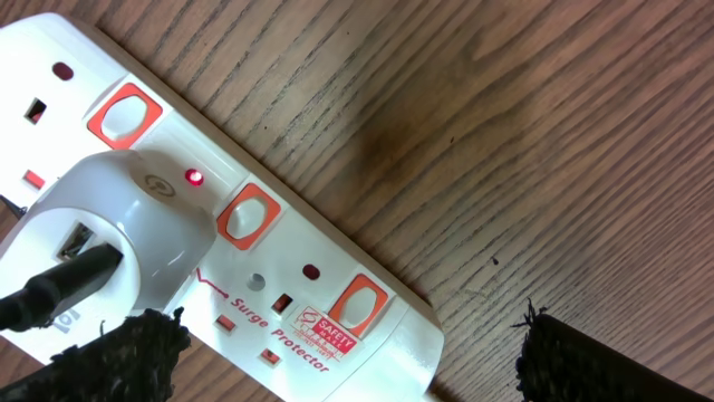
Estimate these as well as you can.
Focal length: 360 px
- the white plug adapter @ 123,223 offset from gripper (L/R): left by 6 cm
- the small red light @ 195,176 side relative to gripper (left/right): left
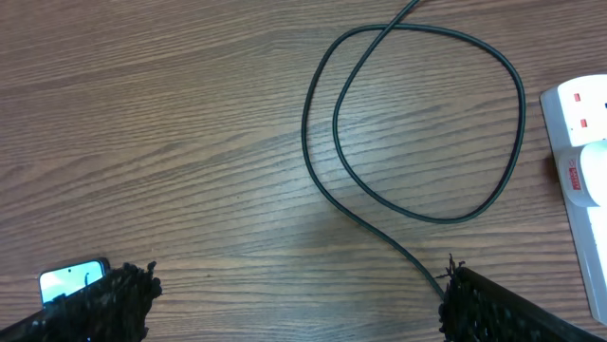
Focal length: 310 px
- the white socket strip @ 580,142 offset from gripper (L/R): right by 23 cm
